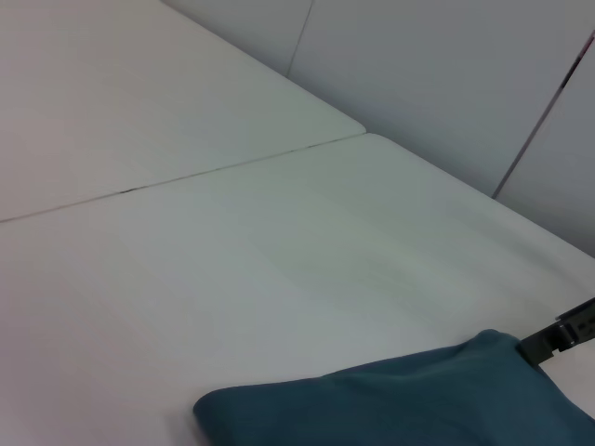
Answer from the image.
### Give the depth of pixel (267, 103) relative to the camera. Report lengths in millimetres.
790 mm

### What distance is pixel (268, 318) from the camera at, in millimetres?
406 mm

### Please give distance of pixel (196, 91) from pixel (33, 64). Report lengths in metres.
0.194 m

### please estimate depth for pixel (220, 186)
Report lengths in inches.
21.5 in

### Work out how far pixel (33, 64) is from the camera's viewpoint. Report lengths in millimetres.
630 mm

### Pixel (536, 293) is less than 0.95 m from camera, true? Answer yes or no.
yes

